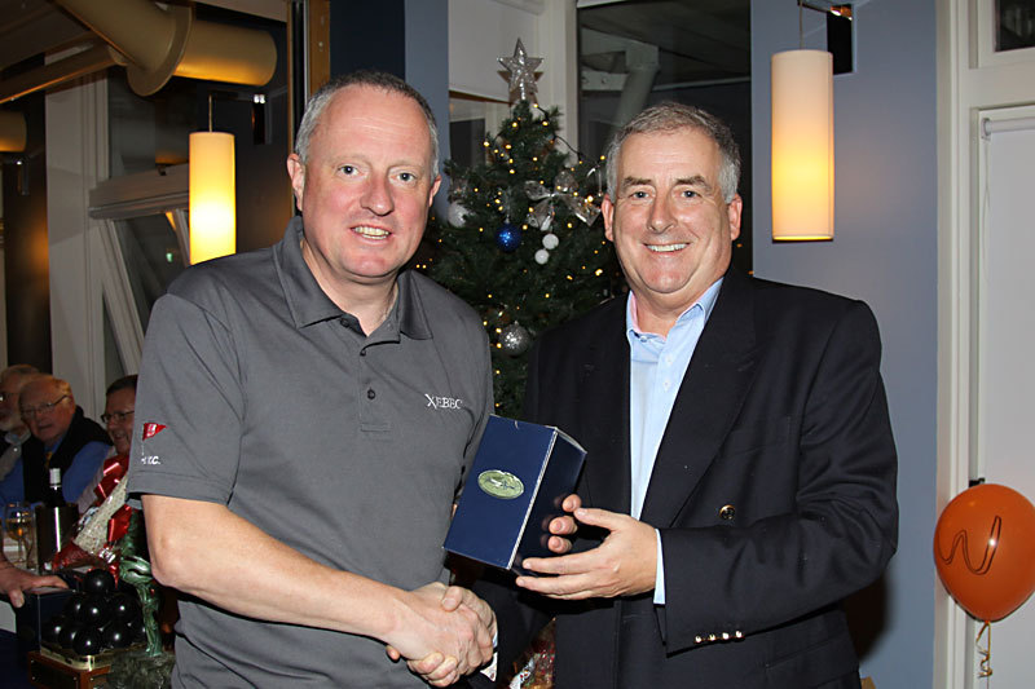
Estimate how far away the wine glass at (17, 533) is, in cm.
417.6
